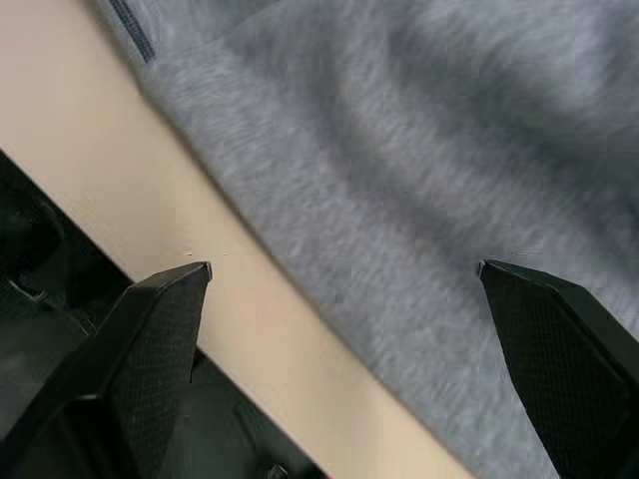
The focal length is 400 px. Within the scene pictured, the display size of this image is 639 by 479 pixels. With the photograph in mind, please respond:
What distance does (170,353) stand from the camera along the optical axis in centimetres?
7.5

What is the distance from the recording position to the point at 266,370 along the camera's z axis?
5.95 inches

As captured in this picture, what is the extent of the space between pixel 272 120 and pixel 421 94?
5.5 cm

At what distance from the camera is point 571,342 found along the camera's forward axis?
0.216 ft

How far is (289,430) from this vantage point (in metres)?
0.147

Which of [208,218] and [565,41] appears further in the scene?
[208,218]

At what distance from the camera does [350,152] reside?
141mm

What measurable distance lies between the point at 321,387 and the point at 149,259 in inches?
3.22

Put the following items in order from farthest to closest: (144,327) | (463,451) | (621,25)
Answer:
(463,451)
(621,25)
(144,327)

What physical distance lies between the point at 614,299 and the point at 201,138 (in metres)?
0.154

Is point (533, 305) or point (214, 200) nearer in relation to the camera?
point (533, 305)

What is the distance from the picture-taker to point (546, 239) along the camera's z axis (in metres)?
0.131

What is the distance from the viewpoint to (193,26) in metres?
0.144

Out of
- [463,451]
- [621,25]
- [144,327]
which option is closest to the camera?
[144,327]

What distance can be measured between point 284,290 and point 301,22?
0.096 m

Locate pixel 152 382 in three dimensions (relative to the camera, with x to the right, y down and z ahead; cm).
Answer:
(-2.8, 2.5, 6.7)

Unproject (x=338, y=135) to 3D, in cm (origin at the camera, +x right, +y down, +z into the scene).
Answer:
(0.9, -3.7, 14.1)

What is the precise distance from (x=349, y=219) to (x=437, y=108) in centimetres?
4.8

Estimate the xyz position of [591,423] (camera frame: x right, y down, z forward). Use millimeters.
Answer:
(43, 29, 61)

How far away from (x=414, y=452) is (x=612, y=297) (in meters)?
0.088

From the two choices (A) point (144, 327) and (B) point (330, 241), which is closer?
(A) point (144, 327)

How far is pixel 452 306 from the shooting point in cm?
14.5

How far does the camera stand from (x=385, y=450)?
5.82 inches
